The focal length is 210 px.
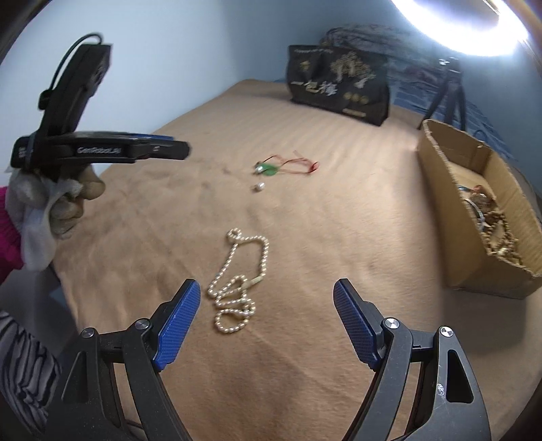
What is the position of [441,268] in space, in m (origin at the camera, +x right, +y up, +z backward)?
(0.170, -0.042, -0.147)

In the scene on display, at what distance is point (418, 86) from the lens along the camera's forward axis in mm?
657

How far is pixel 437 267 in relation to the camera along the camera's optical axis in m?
0.15

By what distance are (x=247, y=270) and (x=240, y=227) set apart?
5.0 centimetres

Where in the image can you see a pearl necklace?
(237, 282)

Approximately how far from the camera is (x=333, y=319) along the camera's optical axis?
14.4 cm

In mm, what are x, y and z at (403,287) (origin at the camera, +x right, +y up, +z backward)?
(119, -54, -147)

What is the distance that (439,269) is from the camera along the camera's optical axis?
148 mm

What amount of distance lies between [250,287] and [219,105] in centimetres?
49.4

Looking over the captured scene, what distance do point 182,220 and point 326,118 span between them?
0.33m

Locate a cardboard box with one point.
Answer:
(474, 210)

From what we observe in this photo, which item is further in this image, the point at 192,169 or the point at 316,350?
the point at 192,169

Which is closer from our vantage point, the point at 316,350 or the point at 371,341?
the point at 371,341

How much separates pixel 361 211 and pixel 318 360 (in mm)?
152

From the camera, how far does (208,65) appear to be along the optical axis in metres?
0.47

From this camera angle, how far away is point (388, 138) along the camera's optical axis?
302mm

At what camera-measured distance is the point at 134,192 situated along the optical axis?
28.9 centimetres

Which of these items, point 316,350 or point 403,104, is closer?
point 316,350

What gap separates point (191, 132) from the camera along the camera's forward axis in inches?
15.28
